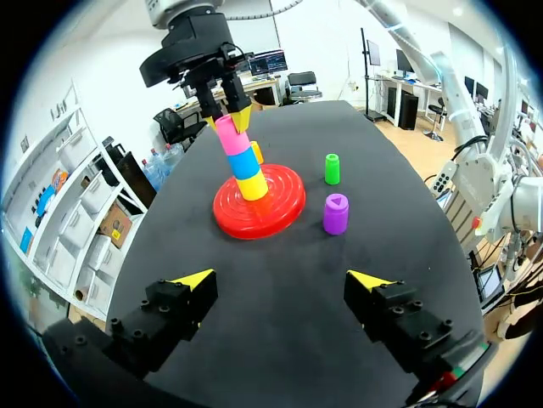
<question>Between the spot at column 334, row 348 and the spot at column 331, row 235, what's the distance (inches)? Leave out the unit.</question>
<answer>6.1</answer>
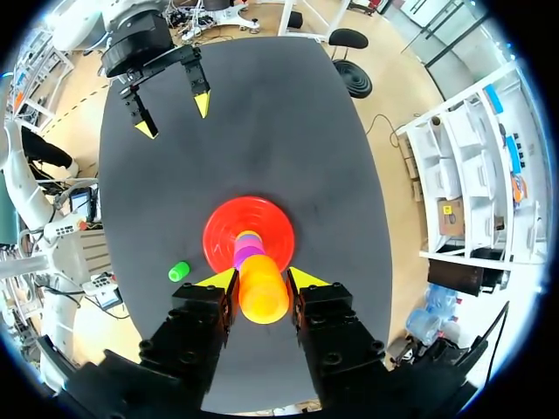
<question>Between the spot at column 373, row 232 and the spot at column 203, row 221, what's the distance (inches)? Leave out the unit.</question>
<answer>14.3</answer>
